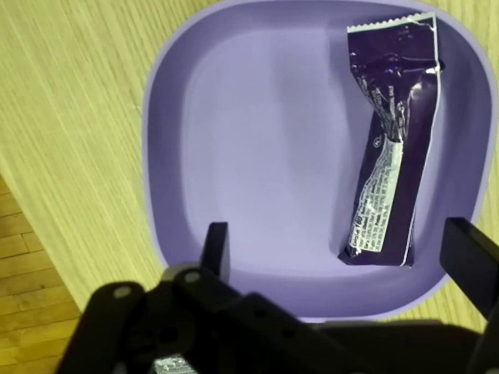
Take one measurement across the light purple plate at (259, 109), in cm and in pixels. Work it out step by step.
Real size ≈ 18.3 cm
Edges: (145, 160), (490, 160)
Size in pixels = 490 - 145 = 345 px
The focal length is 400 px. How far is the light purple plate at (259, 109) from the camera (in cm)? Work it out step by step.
Depth = focal length * real size / size in pixels = 400 * 18.3 / 345 = 21.2 cm
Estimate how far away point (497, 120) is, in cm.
20.1
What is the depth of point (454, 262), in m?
0.148
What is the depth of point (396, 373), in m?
0.079
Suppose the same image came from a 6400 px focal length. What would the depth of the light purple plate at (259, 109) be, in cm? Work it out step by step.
Depth = focal length * real size / size in pixels = 6400 * 18.3 / 345 = 339.5 cm
